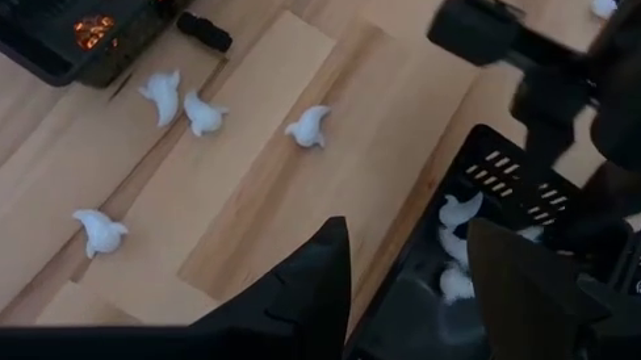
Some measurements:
Forward gap along the gripper's pointing direction between gripper tips and the white ghost at column 105, row 231? Give it in metres. Leave out the unit. 0.107
Forward gap along the gripper's pointing direction between gripper tips and the black basket at column 24, row 1? Give it in metres. Leave out the unit. 0.171
Teleop question: on the wrist feed, do I drive up or down to aim at the black basket at column 24, row 1? up
Which side would I find the black basket at column 24, row 1 on relative to my fingers, left or right? left
The white ghost at column 105, row 231: left or right of the hand? left
